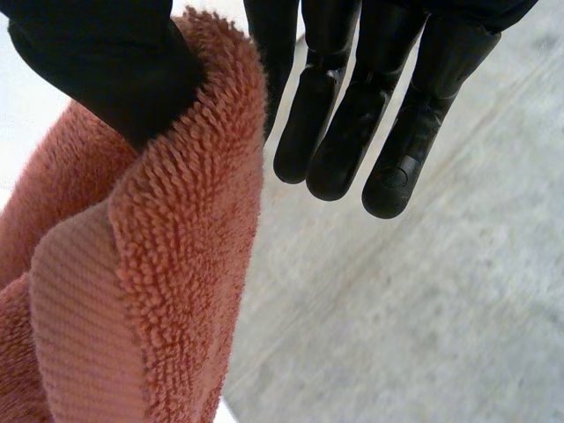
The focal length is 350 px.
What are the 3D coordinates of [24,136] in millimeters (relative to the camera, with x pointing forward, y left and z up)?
(704, 521, 149)

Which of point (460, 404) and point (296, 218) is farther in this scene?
point (296, 218)

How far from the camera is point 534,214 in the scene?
650 millimetres

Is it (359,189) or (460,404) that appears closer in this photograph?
(460,404)

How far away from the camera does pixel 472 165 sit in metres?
0.722

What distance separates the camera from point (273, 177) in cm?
89.0

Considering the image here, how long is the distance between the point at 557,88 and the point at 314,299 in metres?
0.673

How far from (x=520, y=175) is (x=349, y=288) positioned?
408mm

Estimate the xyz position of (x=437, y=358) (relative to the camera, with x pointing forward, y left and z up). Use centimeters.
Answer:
(62.6, -28.8, -27.2)

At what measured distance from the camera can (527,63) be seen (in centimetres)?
75.5

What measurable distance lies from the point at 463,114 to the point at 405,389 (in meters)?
0.586

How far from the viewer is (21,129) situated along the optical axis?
2.278 ft

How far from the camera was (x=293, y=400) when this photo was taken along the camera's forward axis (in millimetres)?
687

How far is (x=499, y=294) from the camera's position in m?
0.626

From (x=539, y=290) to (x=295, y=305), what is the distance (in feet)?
1.487

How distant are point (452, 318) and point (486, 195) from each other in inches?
10.05

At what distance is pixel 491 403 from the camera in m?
0.576

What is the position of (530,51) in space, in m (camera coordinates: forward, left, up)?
(0.762, -0.559, 0.349)

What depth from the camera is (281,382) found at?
708 mm

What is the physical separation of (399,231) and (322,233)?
167mm

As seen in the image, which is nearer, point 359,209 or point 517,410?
point 517,410
